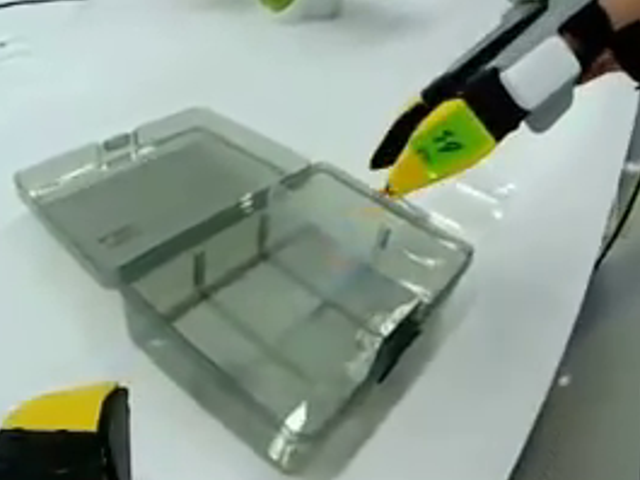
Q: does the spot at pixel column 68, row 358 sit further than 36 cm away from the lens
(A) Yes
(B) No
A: B
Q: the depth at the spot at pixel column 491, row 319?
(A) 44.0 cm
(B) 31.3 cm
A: B
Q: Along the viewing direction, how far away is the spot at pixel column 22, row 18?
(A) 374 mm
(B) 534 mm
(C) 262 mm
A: B
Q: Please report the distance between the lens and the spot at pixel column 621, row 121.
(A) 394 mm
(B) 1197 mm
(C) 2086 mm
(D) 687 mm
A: D
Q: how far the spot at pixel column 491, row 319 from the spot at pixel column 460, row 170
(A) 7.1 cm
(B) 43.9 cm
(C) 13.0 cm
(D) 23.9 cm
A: C
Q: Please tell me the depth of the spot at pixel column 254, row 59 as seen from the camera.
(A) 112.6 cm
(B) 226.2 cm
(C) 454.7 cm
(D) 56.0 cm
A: D
